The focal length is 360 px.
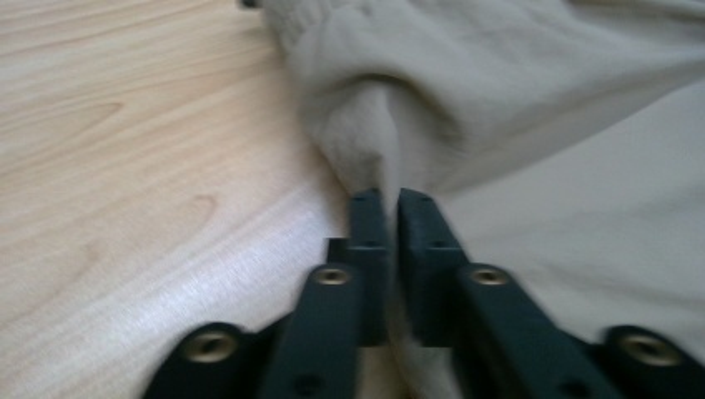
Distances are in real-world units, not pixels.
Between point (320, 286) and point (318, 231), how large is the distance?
0.220 feet

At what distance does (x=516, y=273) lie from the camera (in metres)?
0.112

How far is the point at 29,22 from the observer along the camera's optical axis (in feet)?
0.578

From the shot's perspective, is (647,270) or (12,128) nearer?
(647,270)

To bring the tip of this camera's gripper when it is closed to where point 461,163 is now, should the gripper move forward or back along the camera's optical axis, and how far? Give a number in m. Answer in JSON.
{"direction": "forward", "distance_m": 0.023}

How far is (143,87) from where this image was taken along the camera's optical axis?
162 mm

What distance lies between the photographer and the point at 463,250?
7.8 centimetres

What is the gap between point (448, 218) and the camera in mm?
125

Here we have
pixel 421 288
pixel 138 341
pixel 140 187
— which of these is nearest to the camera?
pixel 421 288

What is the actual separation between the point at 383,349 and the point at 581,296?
6.3 cm

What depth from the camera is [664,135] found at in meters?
0.165

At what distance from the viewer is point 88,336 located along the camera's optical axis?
113mm

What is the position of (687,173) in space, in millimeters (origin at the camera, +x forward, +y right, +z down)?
(152, 142, -11)

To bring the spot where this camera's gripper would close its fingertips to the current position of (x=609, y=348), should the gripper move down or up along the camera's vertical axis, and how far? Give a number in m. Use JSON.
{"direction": "down", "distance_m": 0.016}

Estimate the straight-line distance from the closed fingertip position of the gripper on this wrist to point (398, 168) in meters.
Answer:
0.019

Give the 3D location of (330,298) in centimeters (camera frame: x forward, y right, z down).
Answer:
(6.5, -0.4, 1.8)

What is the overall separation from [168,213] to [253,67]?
81 millimetres

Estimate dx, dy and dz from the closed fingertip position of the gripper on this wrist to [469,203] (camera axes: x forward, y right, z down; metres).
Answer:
(0.017, 0.033, -0.006)

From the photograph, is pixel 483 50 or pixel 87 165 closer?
pixel 87 165

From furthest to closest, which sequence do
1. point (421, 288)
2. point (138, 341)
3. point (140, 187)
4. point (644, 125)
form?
point (644, 125) → point (140, 187) → point (138, 341) → point (421, 288)

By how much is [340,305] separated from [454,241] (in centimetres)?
3.2

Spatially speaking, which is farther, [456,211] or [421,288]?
[456,211]

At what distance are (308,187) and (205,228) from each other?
41 mm

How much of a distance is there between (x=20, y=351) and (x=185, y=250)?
5.4cm

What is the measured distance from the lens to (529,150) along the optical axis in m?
0.149

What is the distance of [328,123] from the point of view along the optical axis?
5.41 inches

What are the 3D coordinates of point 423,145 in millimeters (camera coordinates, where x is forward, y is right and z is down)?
(136, 26, -21)
